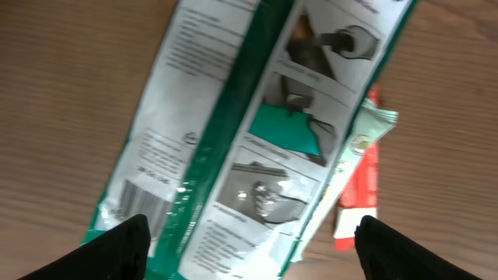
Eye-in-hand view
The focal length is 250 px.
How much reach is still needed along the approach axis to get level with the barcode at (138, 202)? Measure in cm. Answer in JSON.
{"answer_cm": 5.9}
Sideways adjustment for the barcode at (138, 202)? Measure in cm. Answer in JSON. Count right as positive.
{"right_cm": -7.3}
